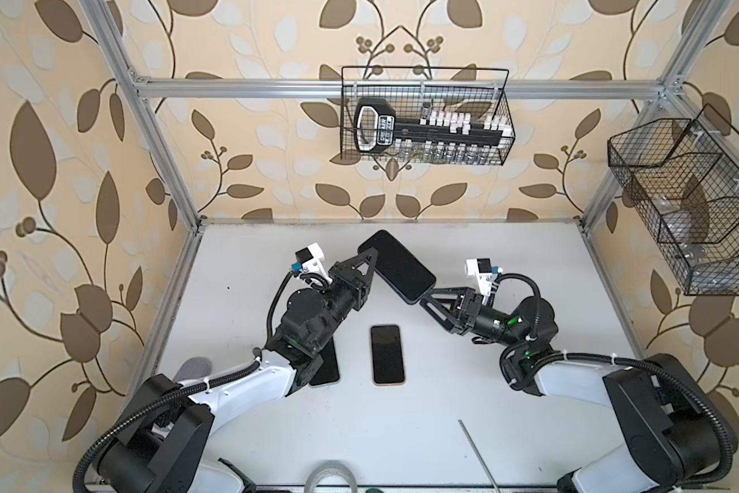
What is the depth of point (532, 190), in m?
1.175
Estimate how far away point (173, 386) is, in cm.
47.5
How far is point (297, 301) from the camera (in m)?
0.626
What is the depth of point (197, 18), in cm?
84.0
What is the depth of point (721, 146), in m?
0.769
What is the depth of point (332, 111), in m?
0.987
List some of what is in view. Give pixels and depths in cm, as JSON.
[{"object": "clear tape roll", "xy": [332, 466], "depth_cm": 77.4}, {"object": "black socket set holder", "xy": [447, 133], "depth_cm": 83.5}, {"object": "thin metal rod", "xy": [480, 459], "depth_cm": 81.2}, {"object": "middle phone in pink case", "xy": [388, 355], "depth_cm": 94.7}]
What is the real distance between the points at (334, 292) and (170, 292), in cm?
64.4
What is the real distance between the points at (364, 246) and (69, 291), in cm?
55.3
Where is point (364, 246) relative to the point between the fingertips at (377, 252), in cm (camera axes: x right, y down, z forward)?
-2.3, -1.3, 0.0
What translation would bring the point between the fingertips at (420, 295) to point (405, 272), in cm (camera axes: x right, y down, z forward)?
-3.1, -4.4, -2.1
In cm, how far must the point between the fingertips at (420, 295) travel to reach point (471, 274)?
10.3
